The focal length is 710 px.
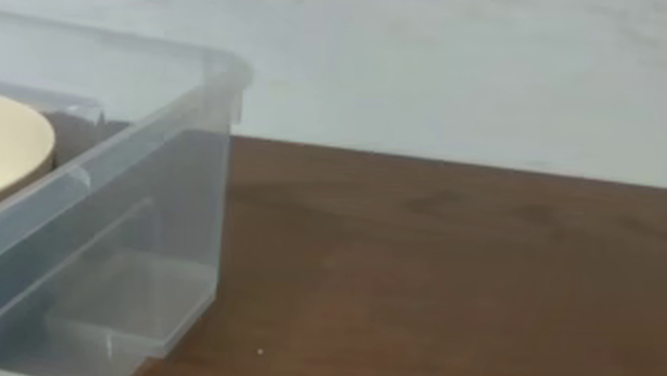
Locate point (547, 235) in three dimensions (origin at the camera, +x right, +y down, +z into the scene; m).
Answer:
(0.160, 0.035, 0.511)

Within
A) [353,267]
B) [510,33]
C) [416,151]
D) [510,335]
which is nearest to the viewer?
[510,335]

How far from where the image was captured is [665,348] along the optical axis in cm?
39.1

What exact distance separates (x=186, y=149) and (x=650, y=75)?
0.402 metres

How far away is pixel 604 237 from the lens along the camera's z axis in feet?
1.676

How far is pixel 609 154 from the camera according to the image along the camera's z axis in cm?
59.4

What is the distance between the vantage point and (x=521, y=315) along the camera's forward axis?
417 millimetres

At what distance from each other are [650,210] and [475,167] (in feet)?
0.498

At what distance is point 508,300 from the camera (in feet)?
1.416

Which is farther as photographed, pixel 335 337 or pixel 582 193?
pixel 582 193

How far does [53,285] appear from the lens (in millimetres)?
270

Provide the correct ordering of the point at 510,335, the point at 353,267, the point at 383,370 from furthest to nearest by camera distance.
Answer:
the point at 353,267
the point at 510,335
the point at 383,370

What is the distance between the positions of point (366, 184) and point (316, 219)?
7.0 cm

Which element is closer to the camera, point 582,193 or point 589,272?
point 589,272

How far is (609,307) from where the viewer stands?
0.427m

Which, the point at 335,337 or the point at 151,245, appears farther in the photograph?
the point at 335,337

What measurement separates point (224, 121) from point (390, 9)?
0.868ft

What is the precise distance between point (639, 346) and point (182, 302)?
261 mm

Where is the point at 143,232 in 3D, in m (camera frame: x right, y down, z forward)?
(-0.081, 0.020, 0.324)

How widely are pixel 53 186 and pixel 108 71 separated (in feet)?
0.599

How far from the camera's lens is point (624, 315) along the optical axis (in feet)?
1.378

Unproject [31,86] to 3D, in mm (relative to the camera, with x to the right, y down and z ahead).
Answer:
(-168, -56, 437)

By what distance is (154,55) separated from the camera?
1.323 feet
